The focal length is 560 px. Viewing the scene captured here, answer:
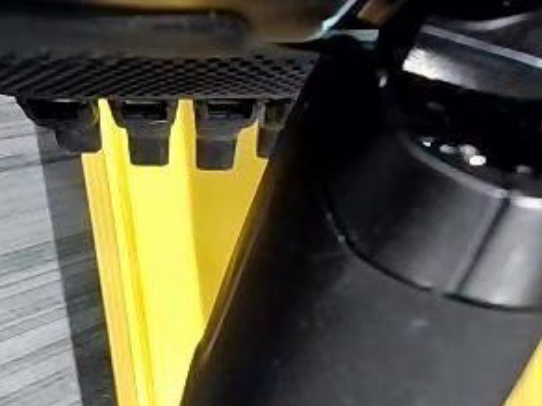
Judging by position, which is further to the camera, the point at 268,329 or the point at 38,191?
the point at 38,191

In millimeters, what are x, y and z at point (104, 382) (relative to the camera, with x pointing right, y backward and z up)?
(-237, -781, -258)

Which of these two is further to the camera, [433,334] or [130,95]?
[130,95]

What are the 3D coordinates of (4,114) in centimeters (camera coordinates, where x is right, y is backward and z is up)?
(-30.6, -61.4, 10.2)

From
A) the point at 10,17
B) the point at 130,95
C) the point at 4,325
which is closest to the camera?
the point at 10,17

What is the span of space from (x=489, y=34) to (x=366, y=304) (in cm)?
3.3

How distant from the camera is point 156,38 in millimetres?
64

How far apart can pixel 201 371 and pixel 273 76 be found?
0.164ft

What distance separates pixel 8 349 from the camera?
2.167ft

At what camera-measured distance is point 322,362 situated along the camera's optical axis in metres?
0.07

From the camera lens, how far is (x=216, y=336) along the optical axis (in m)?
0.09

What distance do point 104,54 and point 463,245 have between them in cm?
4.9

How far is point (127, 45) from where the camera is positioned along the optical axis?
0.215 ft

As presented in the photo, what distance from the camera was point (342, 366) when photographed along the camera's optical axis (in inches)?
2.90

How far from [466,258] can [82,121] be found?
0.11 meters

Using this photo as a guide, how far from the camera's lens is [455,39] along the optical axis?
0.07m

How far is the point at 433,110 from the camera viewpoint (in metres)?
0.07

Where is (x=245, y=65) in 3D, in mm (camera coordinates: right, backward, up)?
(-4, -89, 22)

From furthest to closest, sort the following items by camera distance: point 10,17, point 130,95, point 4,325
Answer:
point 4,325 → point 130,95 → point 10,17

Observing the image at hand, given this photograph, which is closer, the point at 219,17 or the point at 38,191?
the point at 219,17

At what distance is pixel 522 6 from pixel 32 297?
0.71 m

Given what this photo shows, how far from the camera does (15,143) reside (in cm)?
63.1
